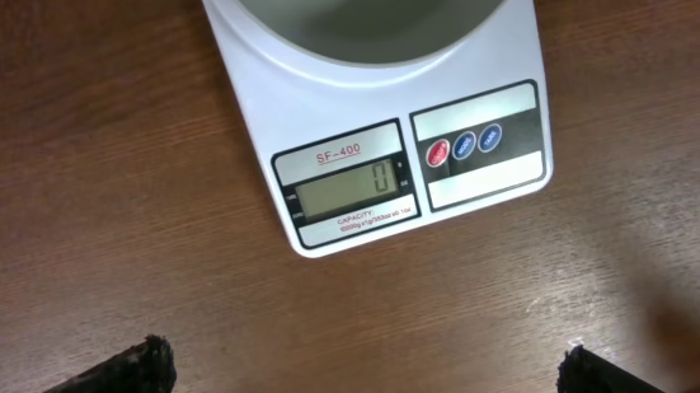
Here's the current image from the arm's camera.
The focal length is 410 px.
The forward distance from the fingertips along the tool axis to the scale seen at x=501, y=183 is 15 cm.
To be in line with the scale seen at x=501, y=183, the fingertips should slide 7 cm right.
